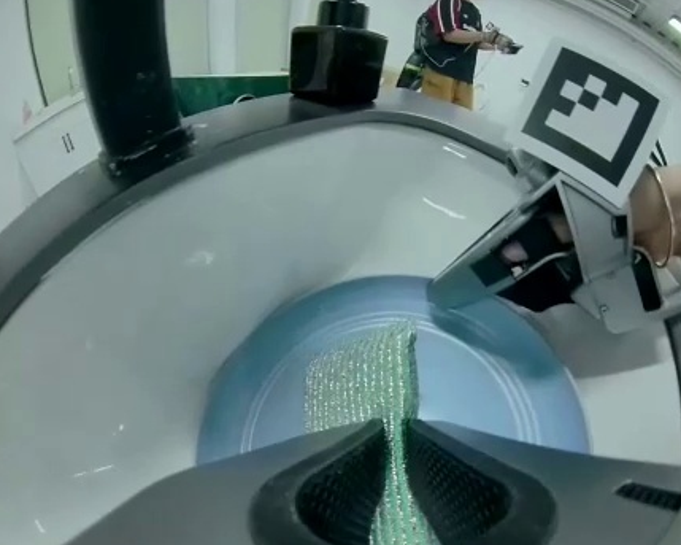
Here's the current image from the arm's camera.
- If I'm looking through this camera, how far away is the surface at [553, 304]? Report lengths in inches.
- 5.5 inches
- Which one's further back, the surface at [448, 307] or the surface at [573, 139]?
- the surface at [448, 307]
- How do the surface at [340, 494] and the surface at [432, 188] compare, which is closer to the camera?
- the surface at [340, 494]
- From the camera, how far is the surface at [472, 285]? Report lengths in inches.
- 5.5 inches
- depth from camera for the surface at [189, 161]
Report lengths in inches.
- 4.7 inches
